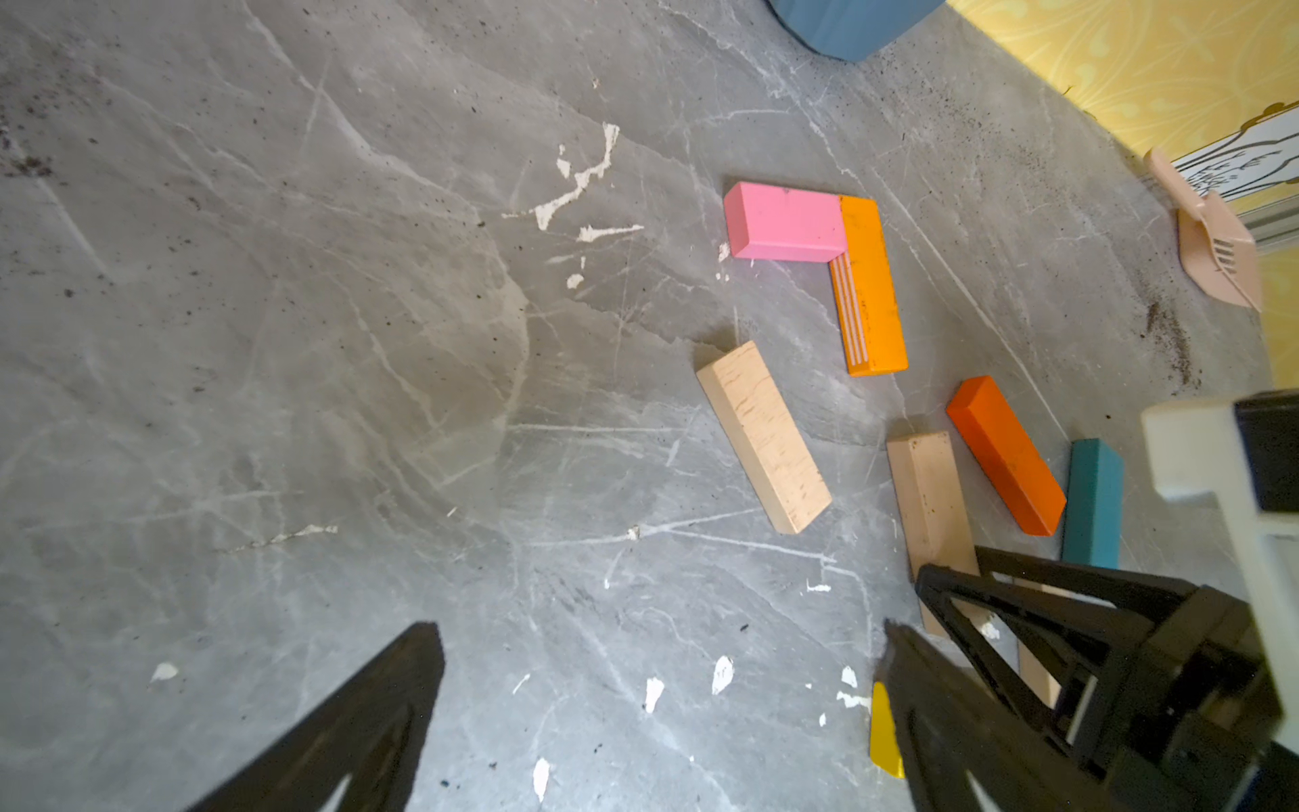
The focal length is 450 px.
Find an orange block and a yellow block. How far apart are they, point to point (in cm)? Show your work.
Orange block: at (981, 413), depth ≈ 24.9 cm
Yellow block: at (859, 272), depth ≈ 22.8 cm
Difference in the image plane ≈ 10.2 cm
Depth difference = 24.9 − 22.8 = 2.1 cm
Straight-line distance = √(difference in the image plane² + depth difference²) = √(10.2² + 2.1²) = 10.4 cm
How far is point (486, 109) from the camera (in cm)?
17.7
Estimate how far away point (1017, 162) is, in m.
0.338
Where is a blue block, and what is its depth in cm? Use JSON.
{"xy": [1093, 511], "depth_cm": 27.6}
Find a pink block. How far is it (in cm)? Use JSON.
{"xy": [782, 224], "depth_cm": 21.1}
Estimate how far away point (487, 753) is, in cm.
14.2
